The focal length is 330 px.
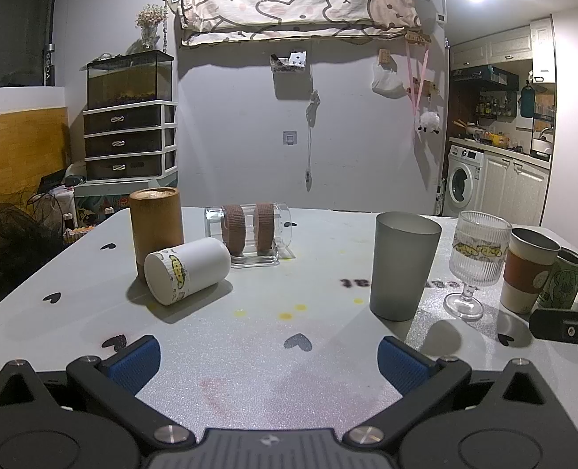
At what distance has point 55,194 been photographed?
1.00 m

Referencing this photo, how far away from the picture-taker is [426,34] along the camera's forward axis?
110.3 cm

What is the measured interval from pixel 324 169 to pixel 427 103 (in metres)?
0.53

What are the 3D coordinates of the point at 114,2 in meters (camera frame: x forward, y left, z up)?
(1.036, 0.739, 1.054)

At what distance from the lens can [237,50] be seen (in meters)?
1.16

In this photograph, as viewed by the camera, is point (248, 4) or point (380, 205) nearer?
point (248, 4)

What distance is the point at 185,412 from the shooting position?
226 mm

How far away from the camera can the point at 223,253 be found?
1.345 feet

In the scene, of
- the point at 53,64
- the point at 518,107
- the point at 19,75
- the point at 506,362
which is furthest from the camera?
the point at 518,107

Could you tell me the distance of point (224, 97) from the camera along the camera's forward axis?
4.035 ft

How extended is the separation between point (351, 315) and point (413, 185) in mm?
1129

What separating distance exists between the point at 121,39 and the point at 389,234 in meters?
1.41

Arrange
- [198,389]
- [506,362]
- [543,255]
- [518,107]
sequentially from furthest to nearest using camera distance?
[518,107] > [543,255] > [506,362] > [198,389]

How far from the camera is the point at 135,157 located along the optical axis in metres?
1.08

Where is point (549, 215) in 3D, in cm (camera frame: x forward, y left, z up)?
(167.6, -172.6, 16.9)

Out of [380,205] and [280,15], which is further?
[380,205]

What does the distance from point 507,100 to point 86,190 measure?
3.51 m

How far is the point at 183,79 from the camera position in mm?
1194

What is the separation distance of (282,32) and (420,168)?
2.608 feet

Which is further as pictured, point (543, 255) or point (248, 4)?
point (248, 4)

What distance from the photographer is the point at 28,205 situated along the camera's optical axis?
956 millimetres

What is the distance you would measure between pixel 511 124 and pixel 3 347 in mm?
3633

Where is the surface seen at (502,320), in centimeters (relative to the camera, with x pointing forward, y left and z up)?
(35.8, -28.3, -10.5)
